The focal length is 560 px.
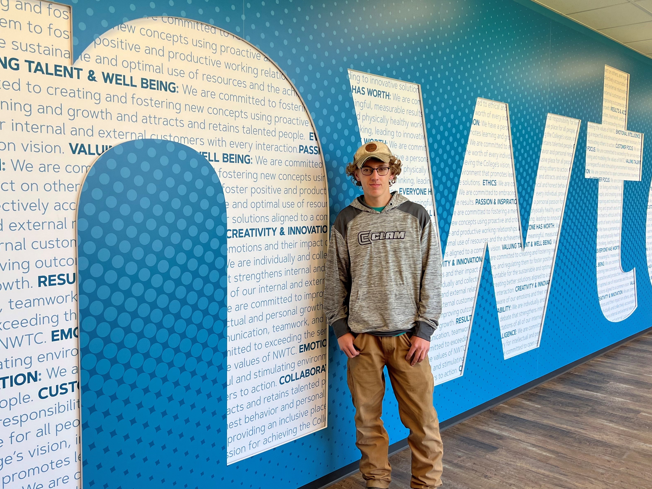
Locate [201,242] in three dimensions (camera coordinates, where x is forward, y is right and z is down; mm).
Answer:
(2305, -516, -6)

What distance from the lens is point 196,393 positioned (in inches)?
91.8

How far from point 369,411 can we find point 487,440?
1125 mm

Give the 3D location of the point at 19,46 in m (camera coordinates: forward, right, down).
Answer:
(1.79, -0.99, -0.64)

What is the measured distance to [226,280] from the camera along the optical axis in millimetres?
2409

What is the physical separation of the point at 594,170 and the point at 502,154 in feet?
5.44

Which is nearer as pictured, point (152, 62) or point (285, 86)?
point (152, 62)

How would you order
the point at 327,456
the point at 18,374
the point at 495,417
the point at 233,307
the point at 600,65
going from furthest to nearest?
the point at 600,65 → the point at 495,417 → the point at 327,456 → the point at 233,307 → the point at 18,374

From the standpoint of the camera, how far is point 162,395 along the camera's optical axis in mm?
2221

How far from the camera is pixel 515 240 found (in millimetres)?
4122

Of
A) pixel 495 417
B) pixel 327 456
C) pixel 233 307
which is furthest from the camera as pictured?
pixel 495 417

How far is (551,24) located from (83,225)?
12.7ft

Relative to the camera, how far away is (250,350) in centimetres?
253

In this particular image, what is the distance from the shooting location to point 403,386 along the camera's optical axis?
2721 mm

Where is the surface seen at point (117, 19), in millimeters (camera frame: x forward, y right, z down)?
(2011, -754, -815)

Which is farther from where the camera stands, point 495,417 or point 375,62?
point 495,417

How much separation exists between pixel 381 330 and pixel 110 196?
1.33m

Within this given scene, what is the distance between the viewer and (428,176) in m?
3.35

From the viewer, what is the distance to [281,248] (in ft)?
8.58

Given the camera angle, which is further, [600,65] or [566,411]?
[600,65]

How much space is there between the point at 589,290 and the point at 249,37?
13.6 ft

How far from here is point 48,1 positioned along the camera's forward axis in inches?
72.8

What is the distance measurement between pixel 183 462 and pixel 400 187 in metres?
1.80
